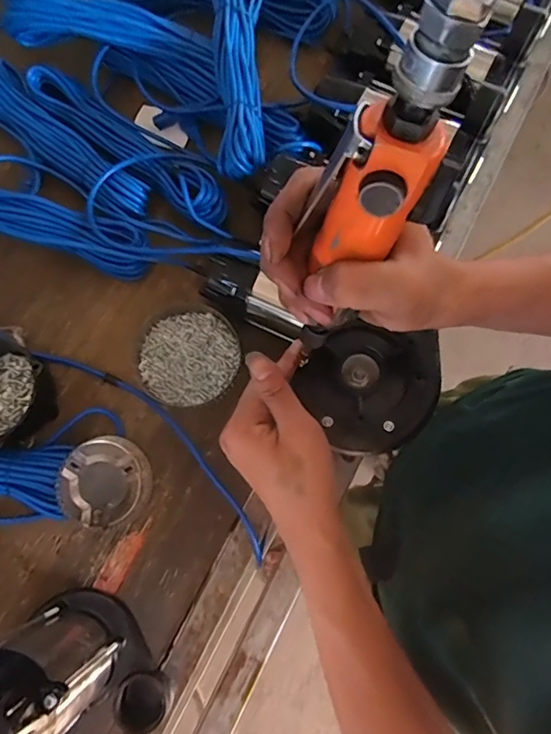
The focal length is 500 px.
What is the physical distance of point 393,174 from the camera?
0.203m

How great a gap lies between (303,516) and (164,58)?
2.252 ft

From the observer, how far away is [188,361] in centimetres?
64.6

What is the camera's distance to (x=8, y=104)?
71.6cm

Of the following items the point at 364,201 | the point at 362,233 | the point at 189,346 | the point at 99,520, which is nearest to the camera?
the point at 364,201

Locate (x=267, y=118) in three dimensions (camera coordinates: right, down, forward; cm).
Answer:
(-1.1, -34.8, 69.7)

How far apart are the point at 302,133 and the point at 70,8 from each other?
0.366 meters

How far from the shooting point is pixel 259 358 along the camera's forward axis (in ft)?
1.135

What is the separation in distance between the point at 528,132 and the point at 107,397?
1.879 meters

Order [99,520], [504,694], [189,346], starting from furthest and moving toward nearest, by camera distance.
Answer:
[189,346], [99,520], [504,694]

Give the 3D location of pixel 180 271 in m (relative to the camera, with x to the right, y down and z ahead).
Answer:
(-0.131, -0.131, 0.686)

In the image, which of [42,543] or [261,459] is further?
[42,543]

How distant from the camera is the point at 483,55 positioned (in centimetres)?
66.3

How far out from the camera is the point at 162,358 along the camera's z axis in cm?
64.6

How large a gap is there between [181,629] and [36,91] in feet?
2.479

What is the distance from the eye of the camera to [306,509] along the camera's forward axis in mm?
336

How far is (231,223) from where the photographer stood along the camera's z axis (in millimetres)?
682

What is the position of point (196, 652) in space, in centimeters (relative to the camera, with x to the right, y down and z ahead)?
(-9.1, 33.1, 57.7)

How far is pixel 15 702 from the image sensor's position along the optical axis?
35.4cm

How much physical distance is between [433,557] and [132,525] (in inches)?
15.03

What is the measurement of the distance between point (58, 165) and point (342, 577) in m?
0.667

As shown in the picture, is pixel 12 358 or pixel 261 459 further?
pixel 12 358

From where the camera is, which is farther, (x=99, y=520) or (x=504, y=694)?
(x=99, y=520)
